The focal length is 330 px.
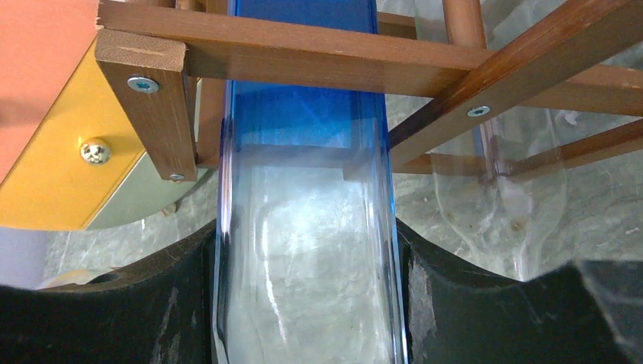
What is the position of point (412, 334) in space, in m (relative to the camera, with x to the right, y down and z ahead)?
(0.027, 0.046, 0.099)

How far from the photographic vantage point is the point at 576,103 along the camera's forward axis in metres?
0.128

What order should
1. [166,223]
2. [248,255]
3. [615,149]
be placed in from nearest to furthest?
[248,255], [615,149], [166,223]

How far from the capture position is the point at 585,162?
0.585 feet

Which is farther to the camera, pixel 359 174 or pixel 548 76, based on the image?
pixel 359 174

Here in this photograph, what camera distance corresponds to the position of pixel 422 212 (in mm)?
266

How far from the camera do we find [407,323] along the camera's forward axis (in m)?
0.104

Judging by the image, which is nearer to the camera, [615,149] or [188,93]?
[188,93]

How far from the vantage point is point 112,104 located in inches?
10.32

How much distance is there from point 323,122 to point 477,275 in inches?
2.79

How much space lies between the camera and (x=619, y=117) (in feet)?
0.698

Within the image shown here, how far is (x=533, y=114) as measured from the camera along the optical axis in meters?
0.178

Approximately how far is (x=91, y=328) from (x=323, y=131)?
86 mm

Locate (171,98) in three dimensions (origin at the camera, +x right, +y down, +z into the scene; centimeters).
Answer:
(-4.5, -2.5, 9.9)

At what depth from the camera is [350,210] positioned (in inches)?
4.55

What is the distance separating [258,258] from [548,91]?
0.118 m

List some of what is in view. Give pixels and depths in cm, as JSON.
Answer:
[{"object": "wine rack", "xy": [287, 55], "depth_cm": 9.5}, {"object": "blue wine bottle", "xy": [303, 229], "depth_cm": 11.2}]

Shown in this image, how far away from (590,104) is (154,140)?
0.175 meters
